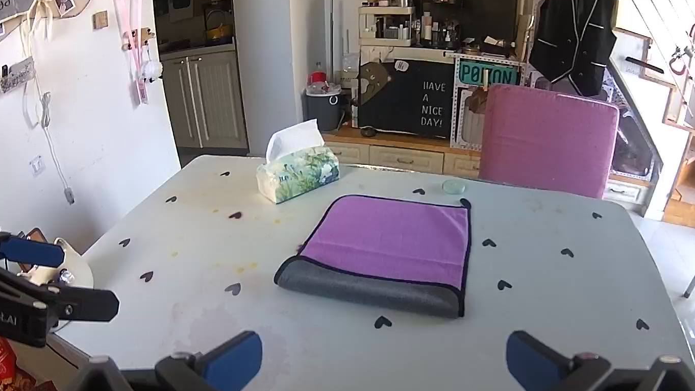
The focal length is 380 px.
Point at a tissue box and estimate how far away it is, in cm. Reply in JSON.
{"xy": [303, 170], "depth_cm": 81.8}
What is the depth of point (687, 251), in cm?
190.3
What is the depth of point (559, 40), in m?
1.703
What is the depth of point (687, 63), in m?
1.567
